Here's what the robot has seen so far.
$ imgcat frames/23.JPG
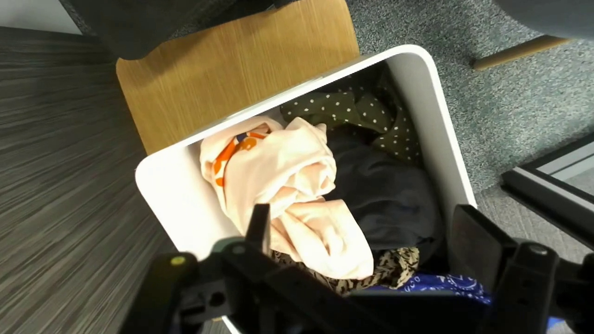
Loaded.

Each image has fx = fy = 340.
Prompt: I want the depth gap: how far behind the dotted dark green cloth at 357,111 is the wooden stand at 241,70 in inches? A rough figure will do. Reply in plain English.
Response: 2 inches.

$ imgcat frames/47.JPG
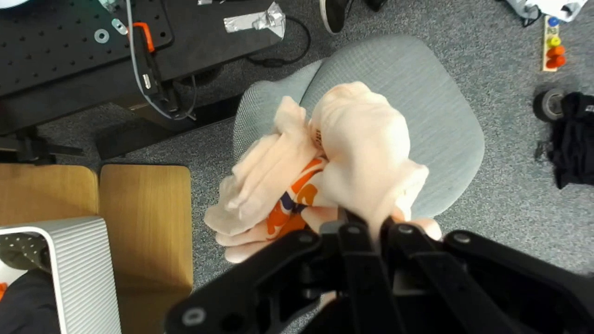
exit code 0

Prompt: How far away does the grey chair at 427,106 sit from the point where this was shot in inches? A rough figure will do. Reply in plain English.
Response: About 32 inches from the camera.

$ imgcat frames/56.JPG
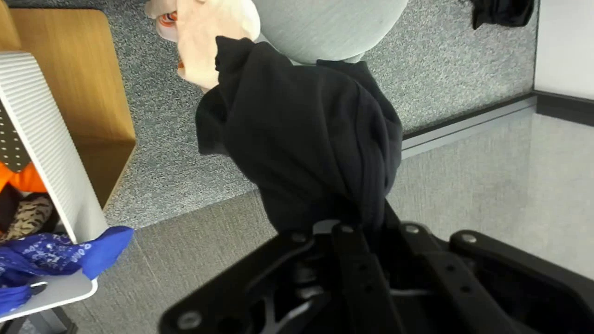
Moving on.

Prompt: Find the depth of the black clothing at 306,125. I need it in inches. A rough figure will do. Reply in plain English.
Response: Somewhere near 5 inches.

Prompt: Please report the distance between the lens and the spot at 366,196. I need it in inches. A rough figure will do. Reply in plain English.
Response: I'd say 5 inches.

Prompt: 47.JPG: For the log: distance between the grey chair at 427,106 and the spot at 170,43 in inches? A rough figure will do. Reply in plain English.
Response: The distance is about 23 inches.

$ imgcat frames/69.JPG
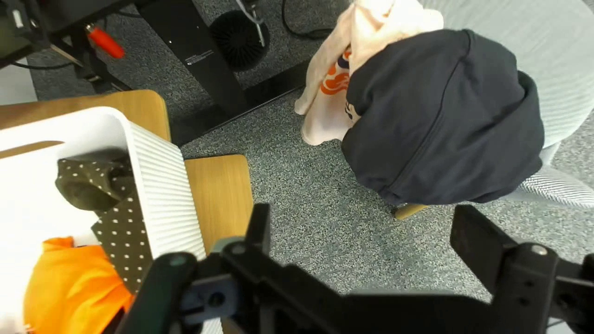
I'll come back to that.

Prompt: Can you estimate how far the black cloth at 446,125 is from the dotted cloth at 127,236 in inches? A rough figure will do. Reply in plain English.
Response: Around 14 inches, point to point.

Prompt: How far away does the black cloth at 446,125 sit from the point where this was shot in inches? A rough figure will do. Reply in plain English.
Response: The black cloth at 446,125 sits about 11 inches away.

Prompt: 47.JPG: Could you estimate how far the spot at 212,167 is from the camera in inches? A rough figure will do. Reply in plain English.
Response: That's 49 inches.

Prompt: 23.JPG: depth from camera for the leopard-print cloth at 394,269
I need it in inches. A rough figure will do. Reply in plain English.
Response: Close to 17 inches.

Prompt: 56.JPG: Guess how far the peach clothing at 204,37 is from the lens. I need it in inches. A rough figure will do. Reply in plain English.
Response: I'd say 17 inches.

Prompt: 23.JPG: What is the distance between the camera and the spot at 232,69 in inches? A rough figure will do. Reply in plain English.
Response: Roughly 17 inches.

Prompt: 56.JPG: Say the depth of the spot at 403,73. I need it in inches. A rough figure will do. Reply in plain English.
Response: 57 inches.

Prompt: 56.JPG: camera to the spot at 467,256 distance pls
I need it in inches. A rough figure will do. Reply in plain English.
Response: Its depth is about 5 inches.

